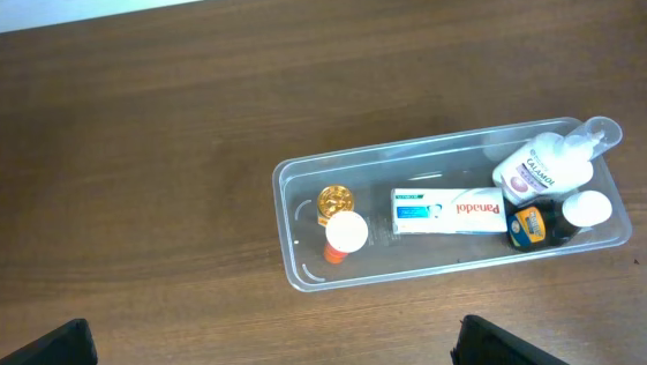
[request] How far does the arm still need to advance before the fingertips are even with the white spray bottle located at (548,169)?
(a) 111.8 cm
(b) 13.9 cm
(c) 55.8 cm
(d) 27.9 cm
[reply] d
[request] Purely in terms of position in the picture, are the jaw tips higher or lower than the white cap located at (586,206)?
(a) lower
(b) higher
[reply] a
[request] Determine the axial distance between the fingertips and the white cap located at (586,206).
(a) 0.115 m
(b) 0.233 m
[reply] b
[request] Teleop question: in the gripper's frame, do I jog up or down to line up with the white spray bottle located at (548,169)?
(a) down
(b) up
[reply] a
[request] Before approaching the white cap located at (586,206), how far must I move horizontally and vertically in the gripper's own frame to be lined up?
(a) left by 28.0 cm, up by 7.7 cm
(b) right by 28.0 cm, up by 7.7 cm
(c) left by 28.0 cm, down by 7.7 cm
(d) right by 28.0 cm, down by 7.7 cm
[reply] d
